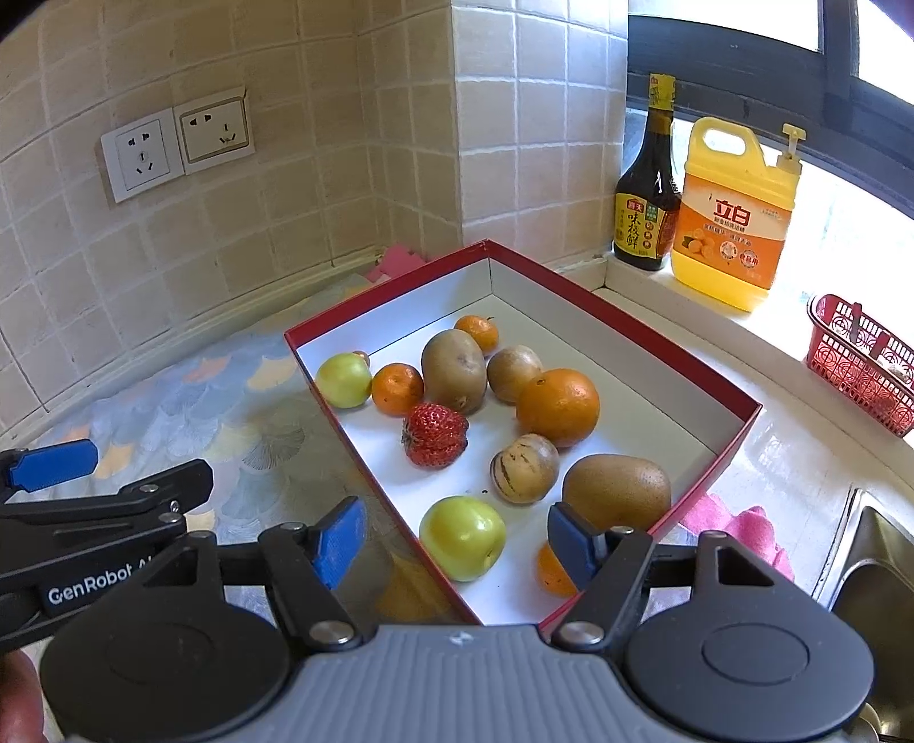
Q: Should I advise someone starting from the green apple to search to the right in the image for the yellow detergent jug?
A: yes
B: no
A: A
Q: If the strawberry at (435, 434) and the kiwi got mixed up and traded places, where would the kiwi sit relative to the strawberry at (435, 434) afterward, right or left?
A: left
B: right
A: A
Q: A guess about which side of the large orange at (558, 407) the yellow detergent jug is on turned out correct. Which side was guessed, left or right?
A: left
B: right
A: B
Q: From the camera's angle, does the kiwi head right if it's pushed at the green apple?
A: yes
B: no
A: B
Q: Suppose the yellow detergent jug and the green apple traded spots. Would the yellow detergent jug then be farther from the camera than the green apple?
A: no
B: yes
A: A
